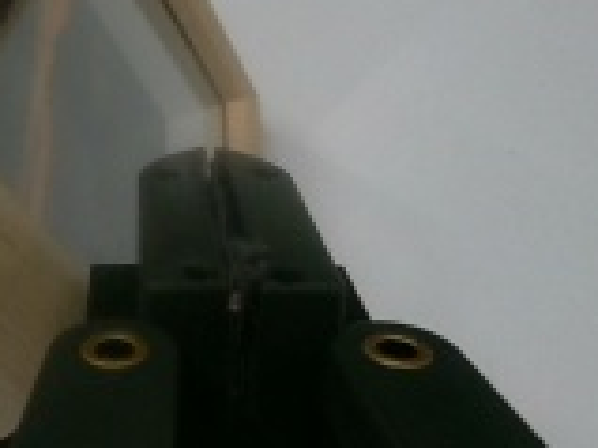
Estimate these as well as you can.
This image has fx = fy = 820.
What's the camera depth reading for the surface at (250, 62)? In mm, please. 246
Could you work out the distance between the surface at (257, 152) and the surface at (498, 329)? In mm, please. 70
Tell me the distance between the camera and the surface at (171, 9). In mm, please. 180
Is the surface at (257, 152) nearer than 400 millimetres to the camera or not? Return a boolean. True
What is the distance between the surface at (520, 261) and the surface at (171, 9), measured point to point? In mm, please. 102
I want to know how far the surface at (498, 329) is from the camera. In mm, please. 198
How far away does the surface at (520, 261) sit from the point where this was shot? In mm, please. 210
Camera-to-surface at (554, 133) range? In mm, please. 238
